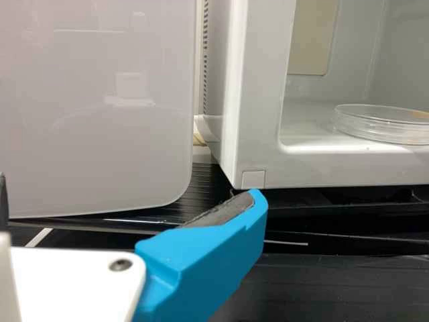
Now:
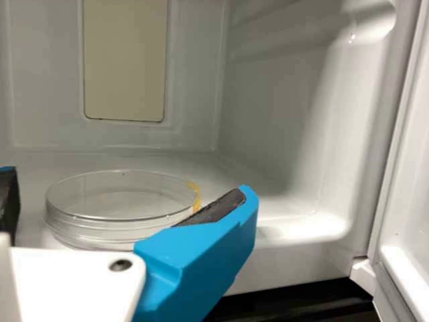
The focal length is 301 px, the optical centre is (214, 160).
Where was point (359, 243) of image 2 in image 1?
out of view
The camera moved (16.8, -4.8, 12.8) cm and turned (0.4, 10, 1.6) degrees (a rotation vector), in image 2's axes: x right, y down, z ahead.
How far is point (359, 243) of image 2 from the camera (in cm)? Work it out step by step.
In image 1: out of view, so can't triangulate
Depth by eye ≈ 14.6 cm
